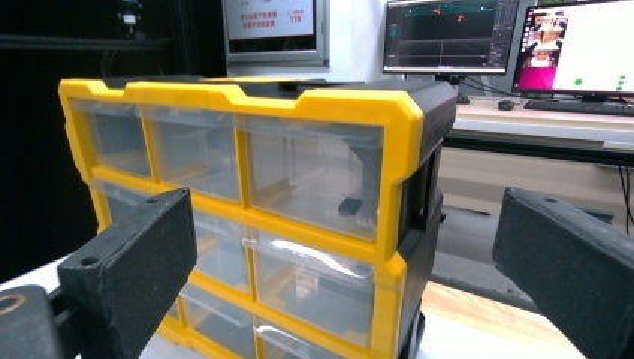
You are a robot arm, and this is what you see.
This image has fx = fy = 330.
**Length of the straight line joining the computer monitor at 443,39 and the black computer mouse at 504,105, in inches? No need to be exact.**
Best guess: 18 in.

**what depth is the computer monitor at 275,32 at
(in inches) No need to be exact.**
The camera is 60 in from the computer monitor at 275,32.

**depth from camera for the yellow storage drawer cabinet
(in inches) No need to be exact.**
About 9 in from the camera.

